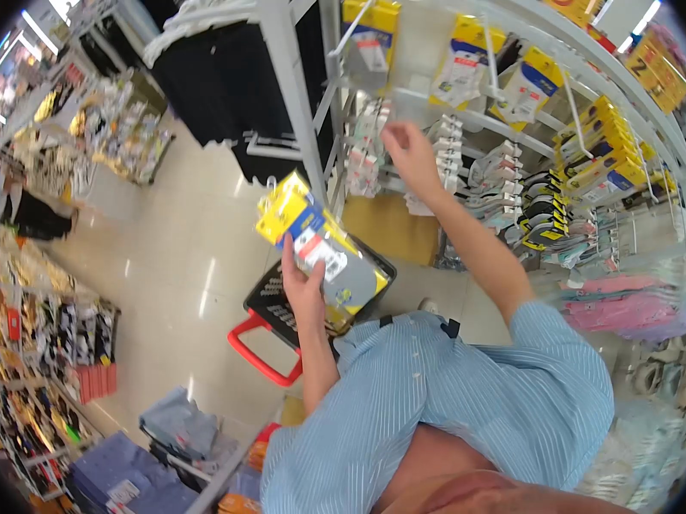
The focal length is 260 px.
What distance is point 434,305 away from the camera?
1.447 meters

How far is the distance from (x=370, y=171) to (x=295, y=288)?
12.57 inches

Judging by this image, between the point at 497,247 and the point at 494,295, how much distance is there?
84mm

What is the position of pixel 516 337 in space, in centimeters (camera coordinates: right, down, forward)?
(23.3, 10.8, 28.6)

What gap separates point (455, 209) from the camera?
36.9 cm

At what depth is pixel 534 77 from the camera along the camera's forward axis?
12.92 inches

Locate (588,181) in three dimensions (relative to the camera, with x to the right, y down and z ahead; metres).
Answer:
(0.542, -0.168, 0.372)

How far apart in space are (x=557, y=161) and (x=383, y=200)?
104.3 cm

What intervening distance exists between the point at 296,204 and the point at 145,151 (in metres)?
1.945

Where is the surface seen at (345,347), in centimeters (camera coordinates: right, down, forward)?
(0.5, 22.1, 62.3)

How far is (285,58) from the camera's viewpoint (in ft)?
0.960

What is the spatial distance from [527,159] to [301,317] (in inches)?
36.13

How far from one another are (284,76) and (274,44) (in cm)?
6.5

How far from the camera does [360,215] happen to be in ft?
4.925

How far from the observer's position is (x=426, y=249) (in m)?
1.421

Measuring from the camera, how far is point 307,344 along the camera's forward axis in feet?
1.422

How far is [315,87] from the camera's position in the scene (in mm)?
687

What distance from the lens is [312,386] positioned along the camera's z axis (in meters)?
0.424
